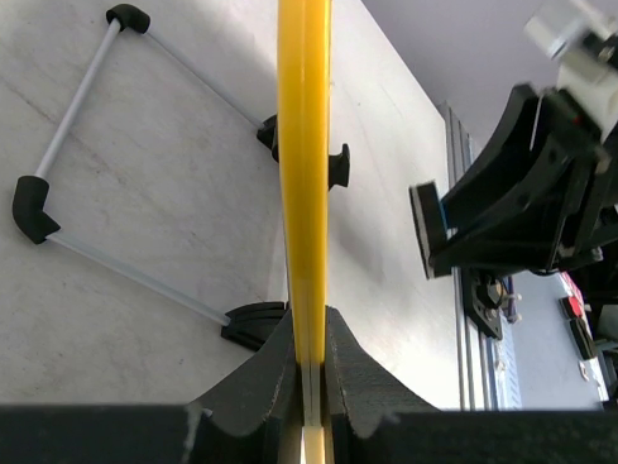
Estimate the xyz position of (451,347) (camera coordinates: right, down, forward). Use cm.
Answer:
(12.9, 10.4, 44.1)

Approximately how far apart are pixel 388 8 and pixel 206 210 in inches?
21.63

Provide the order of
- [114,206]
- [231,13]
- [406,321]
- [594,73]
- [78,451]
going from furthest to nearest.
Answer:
[406,321] > [231,13] > [594,73] > [114,206] > [78,451]

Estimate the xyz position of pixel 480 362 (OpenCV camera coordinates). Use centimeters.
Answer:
(16.9, 12.8, 47.6)

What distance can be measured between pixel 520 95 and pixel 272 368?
29.7 cm

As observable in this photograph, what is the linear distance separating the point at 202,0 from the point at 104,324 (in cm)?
24.1

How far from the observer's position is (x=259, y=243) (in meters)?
0.287

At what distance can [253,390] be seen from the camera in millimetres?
84

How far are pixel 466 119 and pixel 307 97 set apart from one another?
79.6cm

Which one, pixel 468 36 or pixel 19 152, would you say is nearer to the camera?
pixel 19 152

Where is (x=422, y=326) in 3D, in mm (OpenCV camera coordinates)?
(95, 80, 411)

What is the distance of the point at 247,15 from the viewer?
0.379m

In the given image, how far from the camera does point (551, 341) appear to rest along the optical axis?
2.321 feet

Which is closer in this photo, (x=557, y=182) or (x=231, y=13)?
(x=557, y=182)

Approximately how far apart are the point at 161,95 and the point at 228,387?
0.725ft

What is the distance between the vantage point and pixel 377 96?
55.0cm

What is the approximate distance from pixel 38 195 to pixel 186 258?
0.072 m

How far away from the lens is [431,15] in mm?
698

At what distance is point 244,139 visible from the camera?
316 millimetres

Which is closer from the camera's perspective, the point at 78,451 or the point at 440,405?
the point at 78,451

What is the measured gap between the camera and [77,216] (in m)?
0.203

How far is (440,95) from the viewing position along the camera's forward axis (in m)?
0.775

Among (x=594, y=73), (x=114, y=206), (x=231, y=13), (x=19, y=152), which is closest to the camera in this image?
(x=19, y=152)
